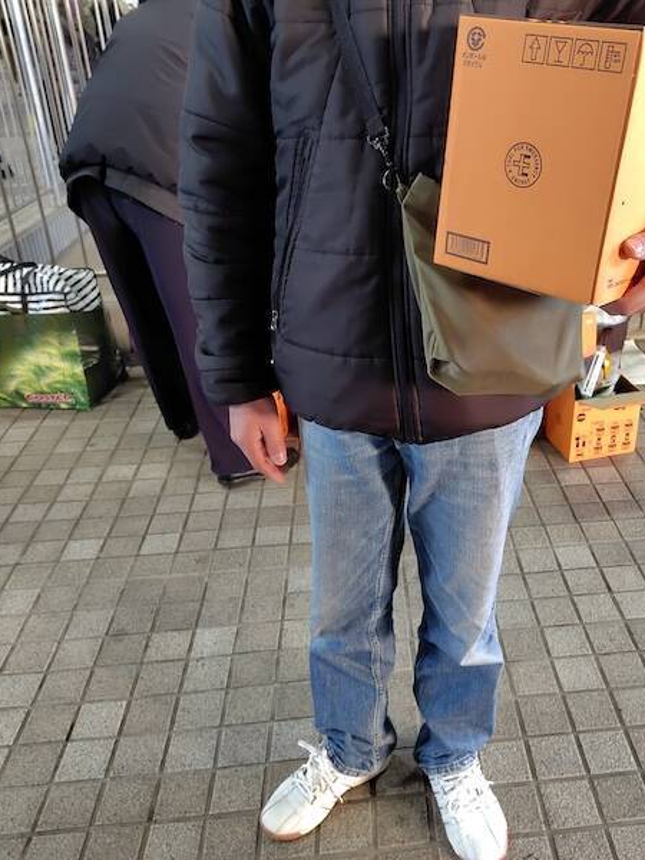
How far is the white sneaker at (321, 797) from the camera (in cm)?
140.4
